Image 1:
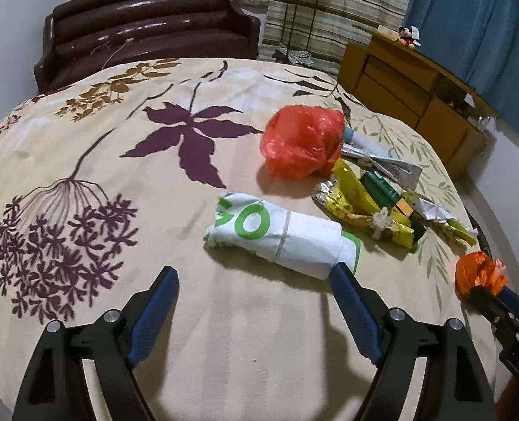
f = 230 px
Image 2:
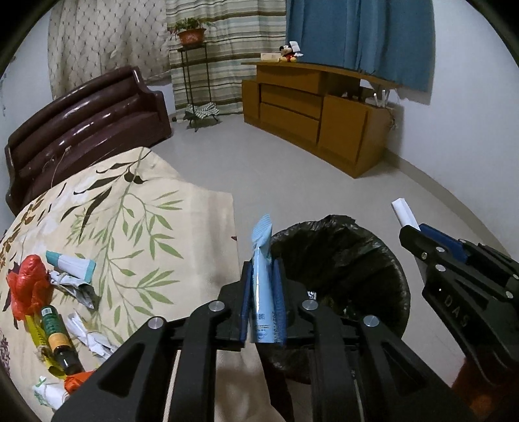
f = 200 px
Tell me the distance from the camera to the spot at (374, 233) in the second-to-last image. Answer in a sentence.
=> The z-distance from the camera to the spot at (374, 233) in the second-to-last image is 151 mm.
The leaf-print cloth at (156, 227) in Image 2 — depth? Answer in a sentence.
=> The distance from the camera to the leaf-print cloth at (156, 227) in Image 2 is 168 mm.
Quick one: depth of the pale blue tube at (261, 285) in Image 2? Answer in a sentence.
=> The pale blue tube at (261, 285) in Image 2 lies at roughly 97 mm from the camera.
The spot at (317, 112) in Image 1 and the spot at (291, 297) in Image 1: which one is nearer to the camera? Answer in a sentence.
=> The nearer to the camera, of the spot at (317, 112) in Image 1 and the spot at (291, 297) in Image 1, is the spot at (291, 297) in Image 1.
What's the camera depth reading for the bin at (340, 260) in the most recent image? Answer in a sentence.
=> The bin at (340, 260) in the most recent image appears at a camera distance of 312 mm.
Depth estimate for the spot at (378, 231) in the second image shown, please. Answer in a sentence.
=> The distance between the camera and the spot at (378, 231) in the second image shown comes out to 912 mm.
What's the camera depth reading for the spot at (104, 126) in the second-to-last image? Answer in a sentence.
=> Relative to the camera, the spot at (104, 126) in the second-to-last image sits at a depth of 191 mm.
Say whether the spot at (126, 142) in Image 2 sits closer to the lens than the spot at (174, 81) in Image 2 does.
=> Yes
